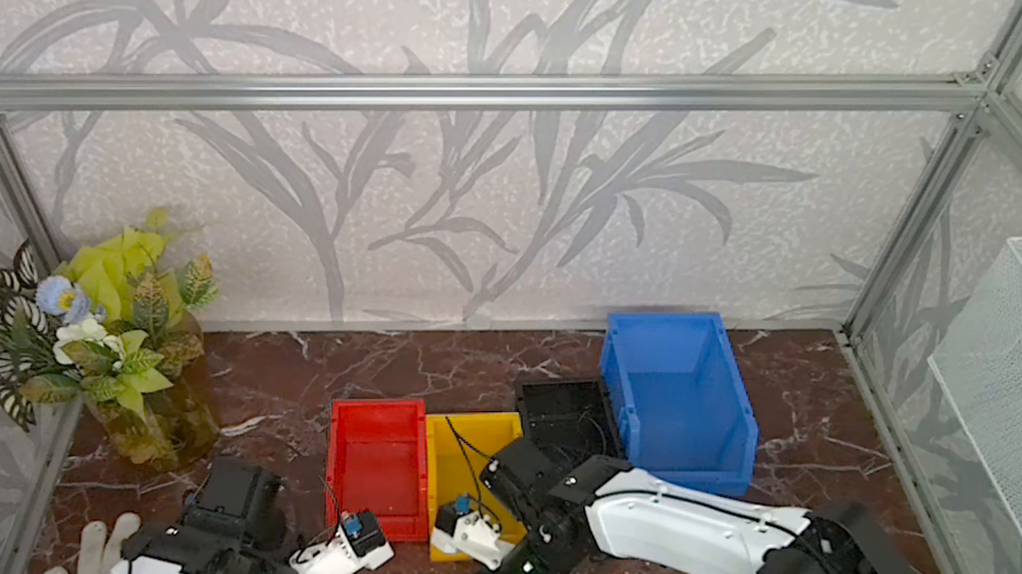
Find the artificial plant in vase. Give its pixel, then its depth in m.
(108, 327), 0.915 m
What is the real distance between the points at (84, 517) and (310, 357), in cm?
37.7
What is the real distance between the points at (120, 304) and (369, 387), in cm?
36.1
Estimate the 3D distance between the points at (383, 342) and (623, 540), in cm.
64.0
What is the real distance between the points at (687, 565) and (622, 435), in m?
0.40
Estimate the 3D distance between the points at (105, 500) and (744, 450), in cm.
80.5
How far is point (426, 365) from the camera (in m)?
1.19
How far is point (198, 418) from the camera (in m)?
1.09
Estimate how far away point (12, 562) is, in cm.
103.6
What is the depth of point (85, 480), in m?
1.07
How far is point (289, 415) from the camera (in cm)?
113.0
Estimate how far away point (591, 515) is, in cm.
67.0
